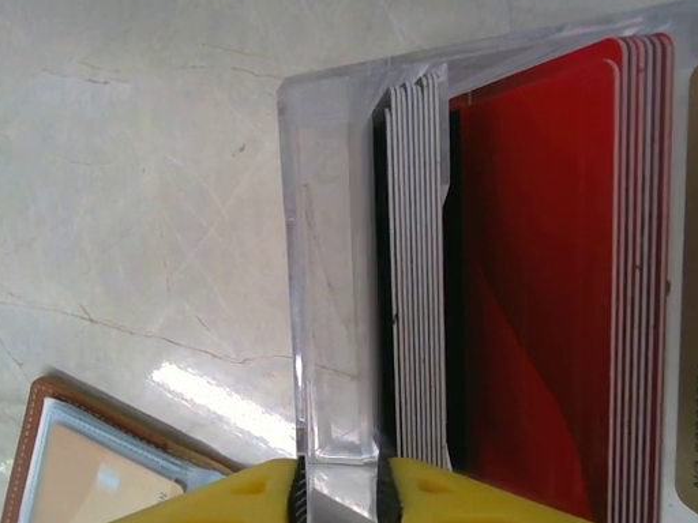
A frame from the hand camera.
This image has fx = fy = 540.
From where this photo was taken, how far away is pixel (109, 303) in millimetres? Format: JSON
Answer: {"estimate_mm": 181}
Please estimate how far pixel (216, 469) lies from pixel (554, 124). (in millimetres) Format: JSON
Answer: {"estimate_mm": 145}
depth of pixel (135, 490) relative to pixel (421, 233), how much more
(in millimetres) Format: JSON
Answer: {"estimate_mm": 79}
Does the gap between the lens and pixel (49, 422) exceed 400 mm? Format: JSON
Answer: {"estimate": false}
